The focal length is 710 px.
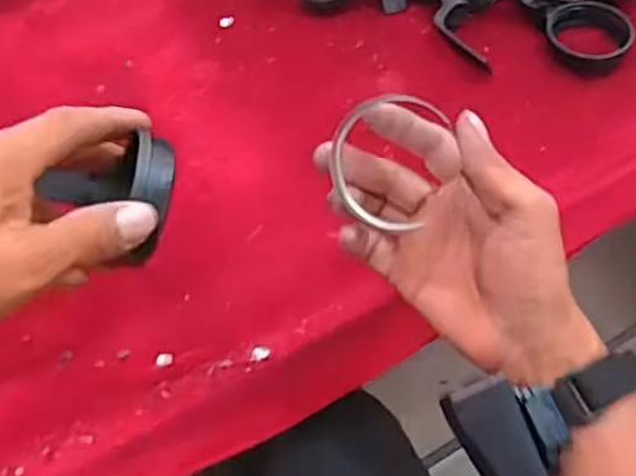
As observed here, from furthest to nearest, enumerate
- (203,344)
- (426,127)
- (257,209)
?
(257,209) → (203,344) → (426,127)

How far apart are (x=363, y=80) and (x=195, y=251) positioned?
19.8 cm

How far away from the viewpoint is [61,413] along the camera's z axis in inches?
17.35

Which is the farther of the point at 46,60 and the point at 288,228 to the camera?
the point at 46,60

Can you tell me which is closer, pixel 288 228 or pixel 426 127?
pixel 426 127

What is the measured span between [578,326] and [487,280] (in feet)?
0.174

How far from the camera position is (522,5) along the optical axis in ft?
1.911

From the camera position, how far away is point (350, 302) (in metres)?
0.460

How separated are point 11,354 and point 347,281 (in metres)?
0.202

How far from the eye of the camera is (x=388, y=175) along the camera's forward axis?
40.6 centimetres

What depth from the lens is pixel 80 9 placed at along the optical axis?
2.082 ft

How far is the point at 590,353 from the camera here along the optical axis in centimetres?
35.2

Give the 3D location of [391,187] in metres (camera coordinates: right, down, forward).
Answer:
(0.044, -0.030, 0.407)

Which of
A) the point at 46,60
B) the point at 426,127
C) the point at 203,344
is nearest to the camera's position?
the point at 426,127

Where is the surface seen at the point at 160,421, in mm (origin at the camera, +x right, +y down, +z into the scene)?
(-88, 107, 435)

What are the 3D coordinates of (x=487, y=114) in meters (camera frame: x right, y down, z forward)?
(0.134, -0.097, 0.541)

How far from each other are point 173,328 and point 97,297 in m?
0.055

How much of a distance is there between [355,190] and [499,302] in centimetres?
10.4

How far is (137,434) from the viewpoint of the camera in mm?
430

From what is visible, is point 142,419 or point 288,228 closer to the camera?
point 142,419

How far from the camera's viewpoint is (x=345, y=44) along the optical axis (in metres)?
0.597

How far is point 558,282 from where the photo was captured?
1.151ft

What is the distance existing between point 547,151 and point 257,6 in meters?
0.280
